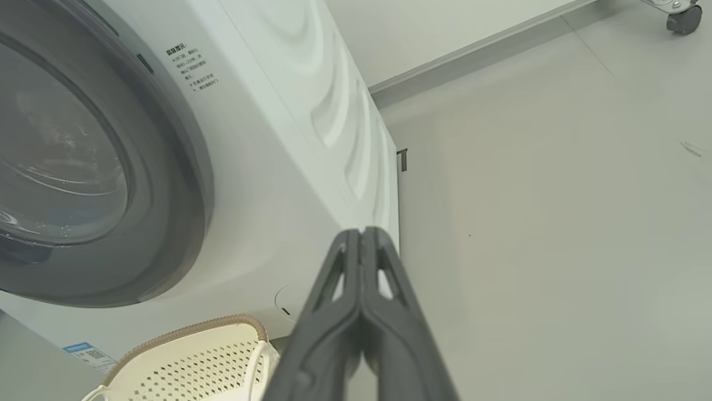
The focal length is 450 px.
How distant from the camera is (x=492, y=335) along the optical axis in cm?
57.8

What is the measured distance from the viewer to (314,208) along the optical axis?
52.2 cm

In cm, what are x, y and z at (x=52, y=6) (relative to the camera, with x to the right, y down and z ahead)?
(-24.6, -15.6, 35.7)

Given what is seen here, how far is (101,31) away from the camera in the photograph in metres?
0.373

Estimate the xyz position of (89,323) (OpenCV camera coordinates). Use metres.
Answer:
(-0.419, 0.193, 0.715)

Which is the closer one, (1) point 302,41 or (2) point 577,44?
(1) point 302,41

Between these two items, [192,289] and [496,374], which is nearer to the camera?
[496,374]

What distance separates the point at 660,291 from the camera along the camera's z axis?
0.520 metres

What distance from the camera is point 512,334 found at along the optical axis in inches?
22.32

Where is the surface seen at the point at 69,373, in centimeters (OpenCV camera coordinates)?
(-60.9, 36.7, 96.9)

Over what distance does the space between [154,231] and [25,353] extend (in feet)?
3.011

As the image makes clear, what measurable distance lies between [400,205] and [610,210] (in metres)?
0.359

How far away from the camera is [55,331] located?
0.738 meters

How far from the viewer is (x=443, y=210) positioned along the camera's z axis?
79.2cm

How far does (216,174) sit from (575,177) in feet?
1.790

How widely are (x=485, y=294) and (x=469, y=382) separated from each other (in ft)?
0.416

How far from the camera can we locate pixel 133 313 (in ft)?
2.254

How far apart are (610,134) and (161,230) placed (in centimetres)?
70.3

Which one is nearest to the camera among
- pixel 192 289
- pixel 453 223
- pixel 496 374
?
pixel 496 374

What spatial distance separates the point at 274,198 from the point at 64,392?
761 millimetres

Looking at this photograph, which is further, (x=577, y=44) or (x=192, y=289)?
(x=577, y=44)

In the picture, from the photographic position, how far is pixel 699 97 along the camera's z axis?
71.0cm

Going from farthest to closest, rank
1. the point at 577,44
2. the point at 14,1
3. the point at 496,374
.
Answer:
the point at 577,44
the point at 496,374
the point at 14,1
